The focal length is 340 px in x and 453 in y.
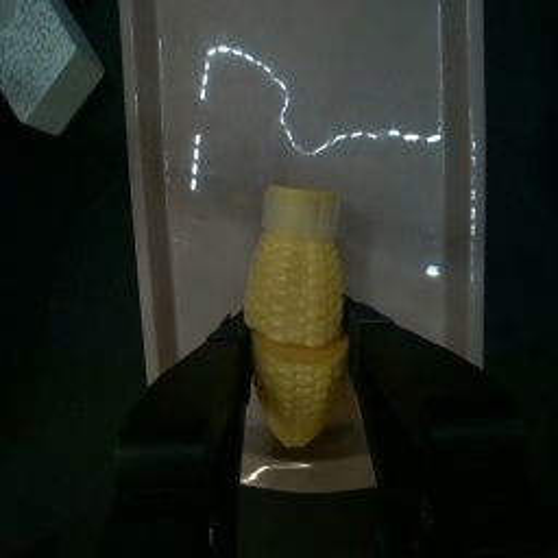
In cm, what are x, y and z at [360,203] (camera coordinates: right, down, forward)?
(3.2, -2.2, 13.6)

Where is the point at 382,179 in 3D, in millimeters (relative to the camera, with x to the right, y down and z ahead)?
(40, -29, 134)

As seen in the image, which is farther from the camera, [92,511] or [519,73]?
[92,511]

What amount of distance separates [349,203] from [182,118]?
0.07 m

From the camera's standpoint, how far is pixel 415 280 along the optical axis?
0.444ft

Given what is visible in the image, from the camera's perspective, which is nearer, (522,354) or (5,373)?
(522,354)

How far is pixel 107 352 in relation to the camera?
0.15 m

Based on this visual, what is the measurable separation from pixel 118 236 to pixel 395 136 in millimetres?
121

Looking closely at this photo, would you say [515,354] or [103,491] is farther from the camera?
[103,491]

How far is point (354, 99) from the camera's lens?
133mm

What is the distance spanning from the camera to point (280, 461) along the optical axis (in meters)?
0.15

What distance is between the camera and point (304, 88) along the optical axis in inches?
5.31

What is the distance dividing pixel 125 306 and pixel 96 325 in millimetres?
16

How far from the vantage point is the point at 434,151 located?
0.430 feet

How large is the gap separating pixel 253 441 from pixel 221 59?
122 mm

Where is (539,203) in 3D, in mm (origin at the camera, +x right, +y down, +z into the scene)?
(99, -21, 129)

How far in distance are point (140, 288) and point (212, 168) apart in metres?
0.05

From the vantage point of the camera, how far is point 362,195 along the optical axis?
13.5 cm

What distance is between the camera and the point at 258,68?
0.448ft

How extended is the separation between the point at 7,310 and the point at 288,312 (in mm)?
144

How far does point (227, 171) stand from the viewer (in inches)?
5.56
